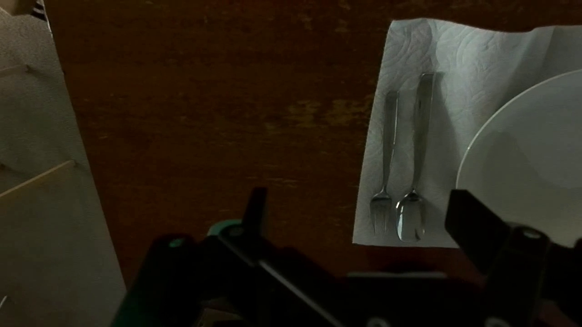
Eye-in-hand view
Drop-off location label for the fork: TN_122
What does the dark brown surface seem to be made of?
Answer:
It seems to be made of wood.
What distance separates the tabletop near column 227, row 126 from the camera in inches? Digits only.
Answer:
14.7
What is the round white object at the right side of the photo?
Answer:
Plate
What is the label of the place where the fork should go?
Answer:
TN_122
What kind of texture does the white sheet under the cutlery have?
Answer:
It has an embossed pattern of raised, curving lines.
